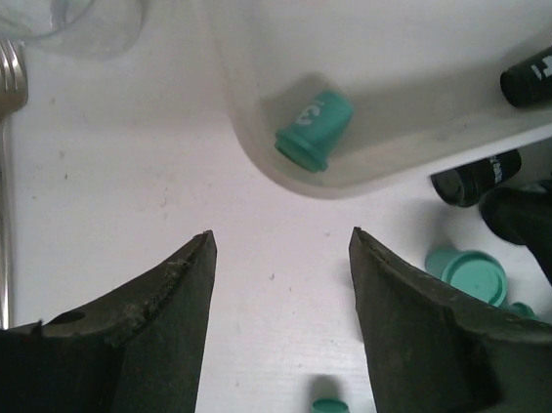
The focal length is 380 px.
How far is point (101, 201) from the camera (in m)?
0.249
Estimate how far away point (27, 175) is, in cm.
24.9
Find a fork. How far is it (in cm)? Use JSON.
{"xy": [1, 141], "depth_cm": 24.7}
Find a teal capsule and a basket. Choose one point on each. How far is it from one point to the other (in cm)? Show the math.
Teal capsule: pixel (314, 128), depth ≈ 21.5 cm
Basket: pixel (240, 102), depth ≈ 24.0 cm
Difference in the image plane ≈ 4.7 cm
Depth difference = 24.0 − 21.5 = 2.5 cm
Straight-line distance = √(difference in the image plane² + depth difference²) = √(4.7² + 2.5²) = 5.3 cm
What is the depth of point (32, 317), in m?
0.255
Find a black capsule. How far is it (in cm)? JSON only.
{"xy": [538, 72], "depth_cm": 21.2}
